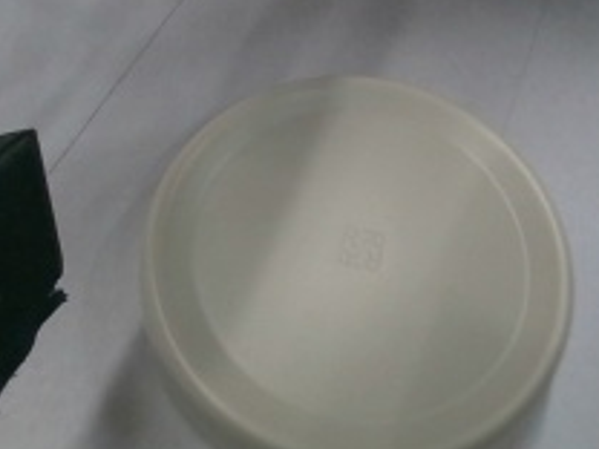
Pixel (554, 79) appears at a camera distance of 7 inches.
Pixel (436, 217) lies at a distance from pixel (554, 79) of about 3 inches.
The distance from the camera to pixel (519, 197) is 5 inches.
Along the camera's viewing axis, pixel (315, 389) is 4 inches out.
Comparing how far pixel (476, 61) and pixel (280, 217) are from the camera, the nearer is pixel (280, 217).
